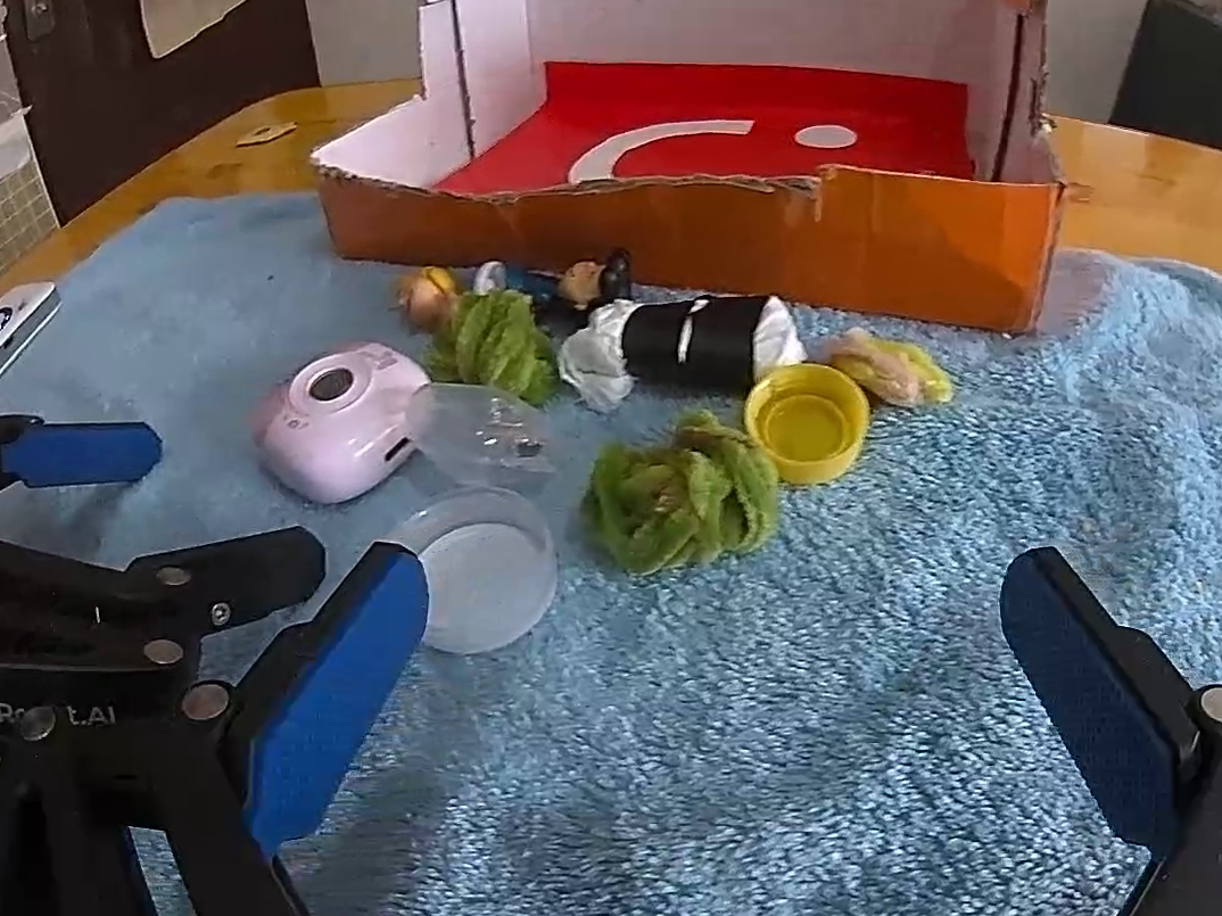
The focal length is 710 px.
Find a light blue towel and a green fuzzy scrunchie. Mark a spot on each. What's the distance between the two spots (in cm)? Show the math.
Light blue towel: at (762, 830), depth ≈ 10.2 cm
Green fuzzy scrunchie: at (700, 496), depth ≈ 14.2 cm
Offset across the image ≈ 5.5 cm
Depth offset = 14.2 - 10.2 = 4.0 cm
Distance = √(offset across the image² + depth offset²) = √(5.5² + 4.0²) = 6.8 cm
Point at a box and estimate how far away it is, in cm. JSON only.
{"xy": [814, 121], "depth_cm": 38.2}
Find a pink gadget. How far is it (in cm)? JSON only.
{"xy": [332, 434], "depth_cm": 16.5}
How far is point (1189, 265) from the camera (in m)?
0.248
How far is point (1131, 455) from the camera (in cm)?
17.0
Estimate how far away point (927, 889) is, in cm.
9.2
